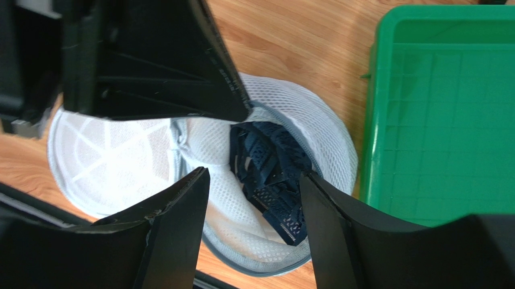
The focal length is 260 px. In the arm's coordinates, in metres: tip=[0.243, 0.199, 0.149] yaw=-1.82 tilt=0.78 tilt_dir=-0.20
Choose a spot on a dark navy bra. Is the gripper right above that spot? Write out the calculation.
Dark navy bra: pixel (272, 174)
Going straight down, the gripper lands at: (256, 160)
Offset right in the picture: about 0.012 m
Offset up in the picture: about -0.010 m
Picture right, in the arm's axes = (cos(yaw), sin(yaw)) = (cos(-1.82), sin(-1.82)) = (-0.247, -0.969)
Picture up, in the arm's axes = (-sin(yaw), cos(yaw)) = (0.969, -0.247)
Move = offset right * picture right + offset up * picture up = 0.012 * (-0.247, -0.969) + (-0.010) * (0.969, -0.247) = (-0.013, -0.009) m
Target = tip + move = (0.243, 0.199) + (-0.013, -0.009) = (0.230, 0.190) m
Length of the move = sqrt((-0.013)^2 + (-0.009)^2) = 0.016 m
Lined up (within 0.02 m)? 0.016 < 0.02, so yes
